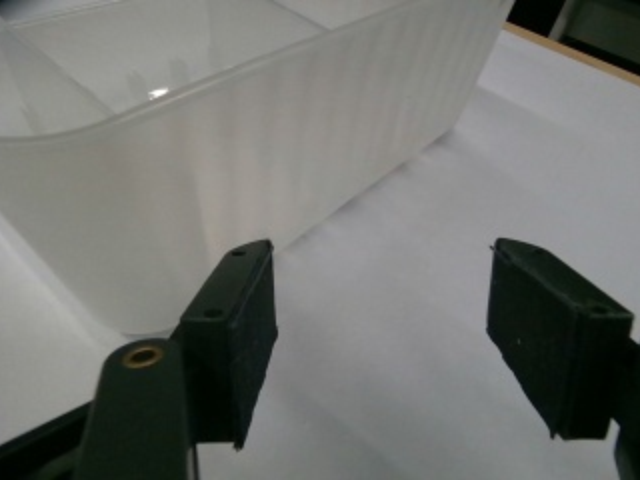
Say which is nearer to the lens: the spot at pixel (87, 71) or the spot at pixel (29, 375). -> The spot at pixel (29, 375)
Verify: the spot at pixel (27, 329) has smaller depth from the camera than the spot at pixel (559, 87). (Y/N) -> Y
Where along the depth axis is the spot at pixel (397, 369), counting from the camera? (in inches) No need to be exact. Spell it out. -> Six inches
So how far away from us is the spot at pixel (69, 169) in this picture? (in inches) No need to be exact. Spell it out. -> Three inches
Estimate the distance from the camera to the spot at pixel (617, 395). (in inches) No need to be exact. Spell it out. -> Three inches
